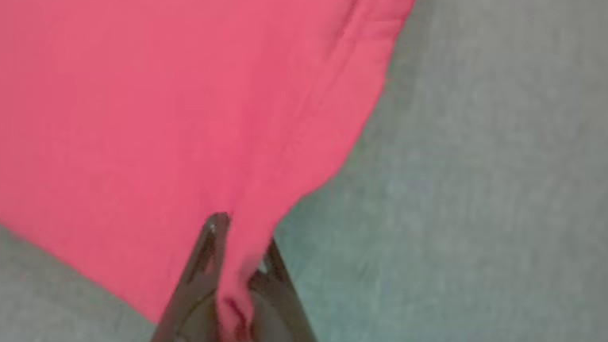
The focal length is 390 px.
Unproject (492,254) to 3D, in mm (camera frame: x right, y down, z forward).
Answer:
(76, 34, 174)

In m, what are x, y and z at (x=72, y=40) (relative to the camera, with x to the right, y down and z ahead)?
(-0.091, -0.052, 0.144)

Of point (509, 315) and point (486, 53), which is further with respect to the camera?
point (486, 53)

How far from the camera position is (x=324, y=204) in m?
0.165

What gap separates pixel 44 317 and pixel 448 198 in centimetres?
17.4

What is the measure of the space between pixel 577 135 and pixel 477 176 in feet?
0.170

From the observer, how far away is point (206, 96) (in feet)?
0.467

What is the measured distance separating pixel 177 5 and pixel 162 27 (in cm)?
1.1

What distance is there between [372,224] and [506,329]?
0.067 metres

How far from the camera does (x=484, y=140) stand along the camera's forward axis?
18.4 centimetres

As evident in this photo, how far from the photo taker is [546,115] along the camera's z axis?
0.633 ft

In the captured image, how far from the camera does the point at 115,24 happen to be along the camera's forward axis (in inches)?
5.84

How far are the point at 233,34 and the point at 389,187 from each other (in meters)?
0.088

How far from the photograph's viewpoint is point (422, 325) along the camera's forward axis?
16.3 centimetres

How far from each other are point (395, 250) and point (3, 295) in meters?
0.163

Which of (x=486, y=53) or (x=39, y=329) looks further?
(x=486, y=53)

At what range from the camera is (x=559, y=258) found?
0.179 m

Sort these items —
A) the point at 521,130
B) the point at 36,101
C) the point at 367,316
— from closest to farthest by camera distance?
1. the point at 36,101
2. the point at 367,316
3. the point at 521,130

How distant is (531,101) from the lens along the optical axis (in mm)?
193

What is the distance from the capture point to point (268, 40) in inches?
5.93

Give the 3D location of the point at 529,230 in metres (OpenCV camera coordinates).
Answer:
(0.092, 0.025, 0.179)

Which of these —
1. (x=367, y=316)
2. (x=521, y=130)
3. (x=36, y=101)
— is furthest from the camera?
(x=521, y=130)

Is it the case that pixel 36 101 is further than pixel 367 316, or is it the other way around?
pixel 367 316
